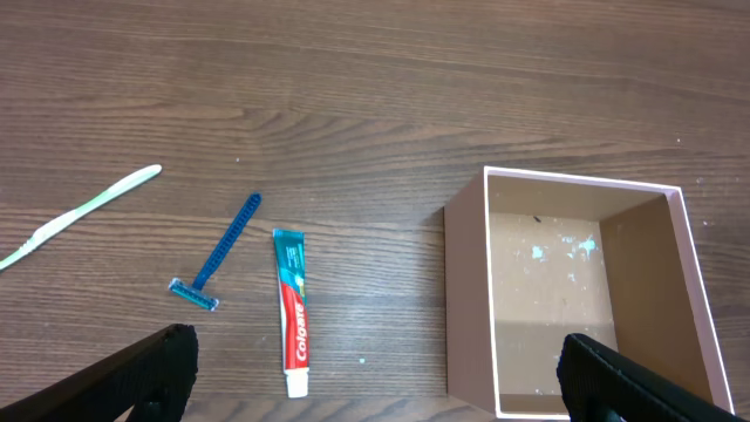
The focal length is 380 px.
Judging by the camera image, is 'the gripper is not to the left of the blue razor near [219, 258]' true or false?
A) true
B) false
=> A
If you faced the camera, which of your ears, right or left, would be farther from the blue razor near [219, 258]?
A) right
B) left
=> B
